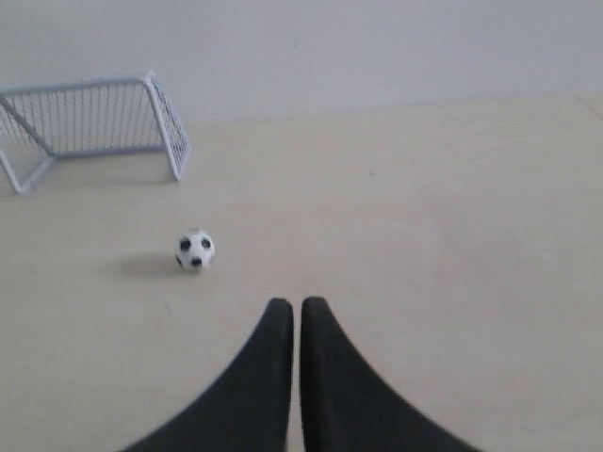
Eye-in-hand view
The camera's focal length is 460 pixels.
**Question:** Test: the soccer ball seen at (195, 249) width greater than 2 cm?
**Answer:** Yes.

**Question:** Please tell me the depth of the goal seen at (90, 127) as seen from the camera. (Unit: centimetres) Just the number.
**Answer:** 65.1

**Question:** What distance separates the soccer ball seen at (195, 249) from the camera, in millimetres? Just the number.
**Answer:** 415

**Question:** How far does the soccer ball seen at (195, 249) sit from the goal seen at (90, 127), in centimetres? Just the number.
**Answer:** 34.1

